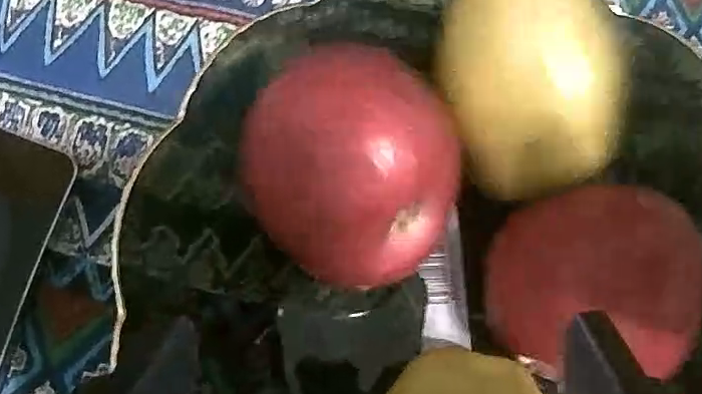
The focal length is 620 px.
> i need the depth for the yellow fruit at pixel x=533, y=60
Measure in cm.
18 cm, roughly.
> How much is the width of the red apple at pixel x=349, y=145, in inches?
3 in
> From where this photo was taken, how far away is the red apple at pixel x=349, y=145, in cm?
The camera is 16 cm from the red apple at pixel x=349, y=145.
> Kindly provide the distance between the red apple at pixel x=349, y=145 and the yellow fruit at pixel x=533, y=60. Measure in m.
roughly 0.06 m
